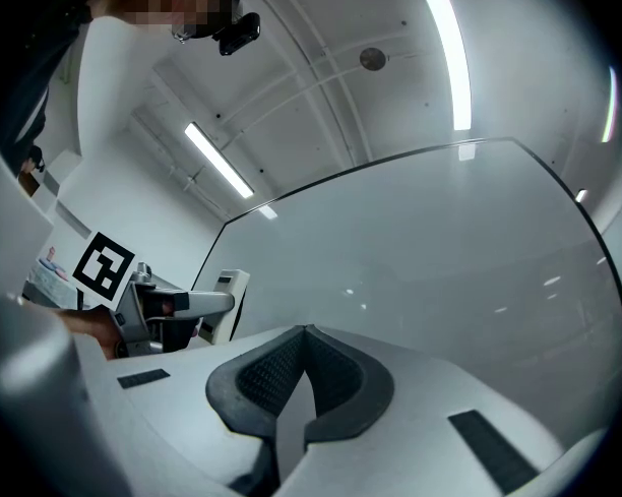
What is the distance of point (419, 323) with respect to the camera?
167 millimetres

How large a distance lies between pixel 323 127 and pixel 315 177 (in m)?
0.84

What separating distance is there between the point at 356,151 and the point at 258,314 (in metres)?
2.34

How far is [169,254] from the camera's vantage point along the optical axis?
1.98 metres

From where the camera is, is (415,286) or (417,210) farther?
(417,210)

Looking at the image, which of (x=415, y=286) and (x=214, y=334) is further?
(x=415, y=286)

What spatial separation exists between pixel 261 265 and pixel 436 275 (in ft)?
1.27

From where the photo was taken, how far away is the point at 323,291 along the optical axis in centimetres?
27.0

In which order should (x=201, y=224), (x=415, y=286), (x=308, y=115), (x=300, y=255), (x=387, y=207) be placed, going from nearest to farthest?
(x=415, y=286) → (x=387, y=207) → (x=300, y=255) → (x=308, y=115) → (x=201, y=224)

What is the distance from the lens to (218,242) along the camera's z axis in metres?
0.70

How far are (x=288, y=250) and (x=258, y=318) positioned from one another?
175 millimetres

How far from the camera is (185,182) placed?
2233 mm

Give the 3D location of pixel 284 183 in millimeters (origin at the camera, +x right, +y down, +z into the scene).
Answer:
(-482, -1162, 2603)

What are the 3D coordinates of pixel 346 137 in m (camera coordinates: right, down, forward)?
(0.459, -1.461, 1.741)

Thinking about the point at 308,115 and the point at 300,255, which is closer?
the point at 300,255

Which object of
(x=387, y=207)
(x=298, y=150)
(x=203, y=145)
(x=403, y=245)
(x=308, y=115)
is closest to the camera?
(x=403, y=245)

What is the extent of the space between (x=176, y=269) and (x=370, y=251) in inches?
116.13

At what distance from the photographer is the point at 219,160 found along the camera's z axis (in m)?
1.60

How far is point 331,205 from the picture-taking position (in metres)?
0.39

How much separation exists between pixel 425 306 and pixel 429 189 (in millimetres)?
241

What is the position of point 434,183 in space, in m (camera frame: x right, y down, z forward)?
(0.267, -0.141, 0.265)

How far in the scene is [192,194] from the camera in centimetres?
246.5

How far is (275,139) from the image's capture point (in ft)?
6.42
